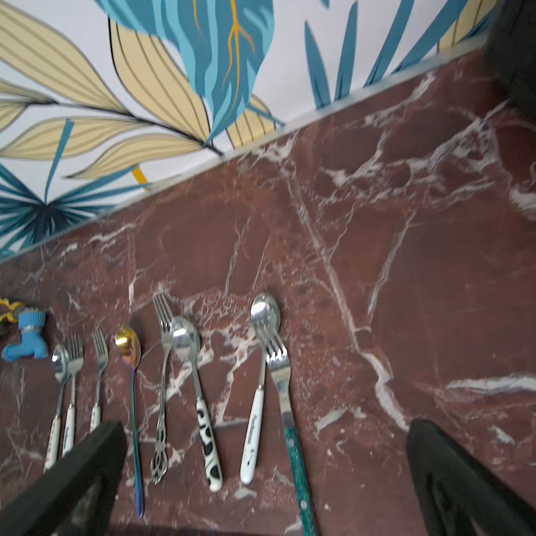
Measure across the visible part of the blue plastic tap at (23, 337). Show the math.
Actual span ≈ 7.2 cm
Edge pixels: (22, 310), (25, 355)
Apparent span = sqrt((25 - 22)^2 + (355 - 310)^2) = 45 px
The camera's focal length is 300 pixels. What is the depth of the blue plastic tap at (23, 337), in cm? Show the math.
Depth = focal length * actual span / apparent span = 300 * 7.2 / 45 = 48.0 cm
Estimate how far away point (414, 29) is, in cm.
35.7
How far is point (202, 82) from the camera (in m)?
0.395
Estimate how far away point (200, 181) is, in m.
0.476
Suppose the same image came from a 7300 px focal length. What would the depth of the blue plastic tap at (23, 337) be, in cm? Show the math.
Depth = focal length * actual span / apparent span = 7300 * 7.2 / 45 = 1168.0 cm
